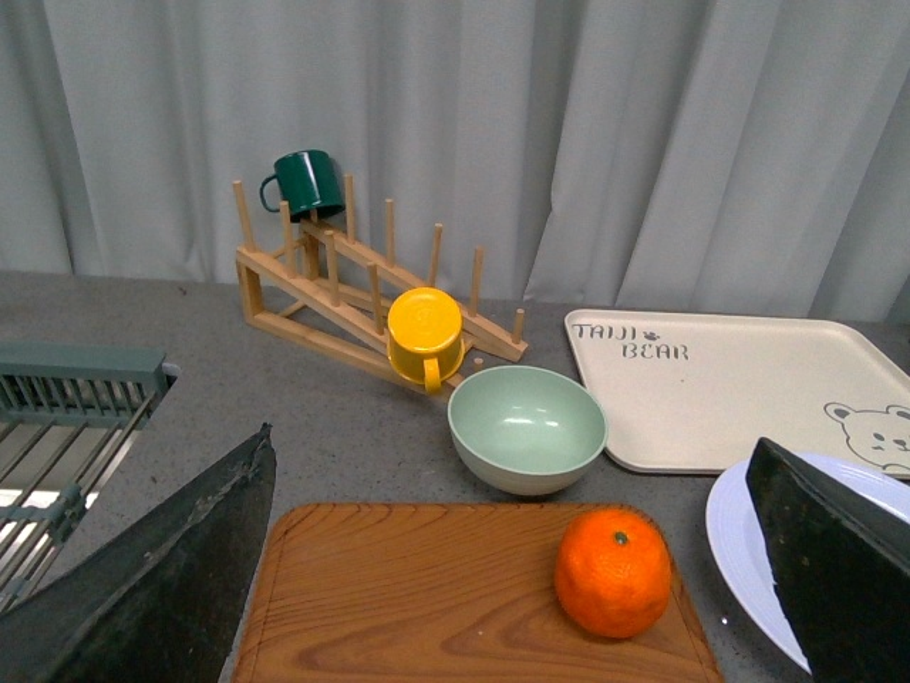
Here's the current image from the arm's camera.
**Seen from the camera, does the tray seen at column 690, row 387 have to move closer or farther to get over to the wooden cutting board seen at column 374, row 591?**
Closer.

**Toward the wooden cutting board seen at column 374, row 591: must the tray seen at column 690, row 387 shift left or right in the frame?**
Left.

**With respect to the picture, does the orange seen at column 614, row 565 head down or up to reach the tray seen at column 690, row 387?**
Up.

